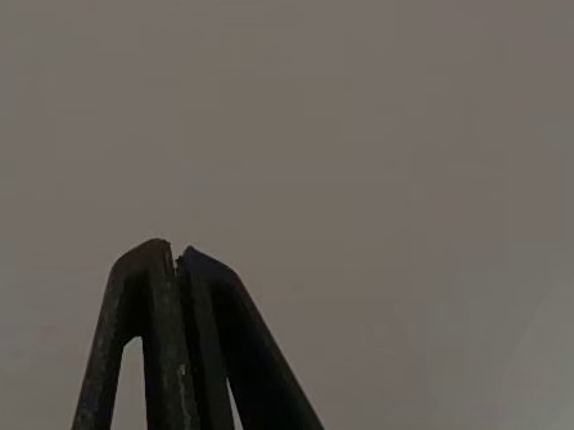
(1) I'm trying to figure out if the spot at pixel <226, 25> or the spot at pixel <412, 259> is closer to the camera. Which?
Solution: spot at pixel <226, 25>
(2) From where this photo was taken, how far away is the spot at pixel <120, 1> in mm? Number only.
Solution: 456
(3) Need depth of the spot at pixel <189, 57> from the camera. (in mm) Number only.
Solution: 480
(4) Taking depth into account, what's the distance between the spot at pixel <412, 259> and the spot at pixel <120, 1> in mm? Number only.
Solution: 260
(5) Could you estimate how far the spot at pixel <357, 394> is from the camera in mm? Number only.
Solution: 651
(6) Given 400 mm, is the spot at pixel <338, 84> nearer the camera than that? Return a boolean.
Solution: false
